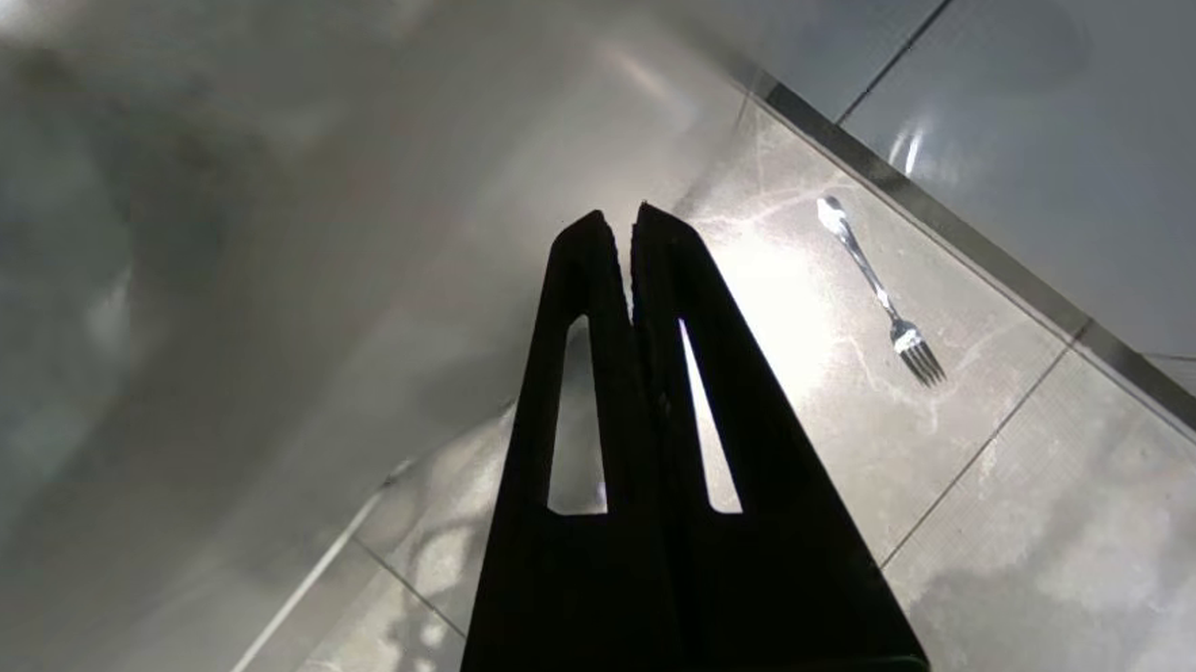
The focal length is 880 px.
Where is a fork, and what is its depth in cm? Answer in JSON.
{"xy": [904, 332], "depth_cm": 88.2}
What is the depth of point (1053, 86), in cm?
47.4
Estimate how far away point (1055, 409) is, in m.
0.860
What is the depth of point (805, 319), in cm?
89.4
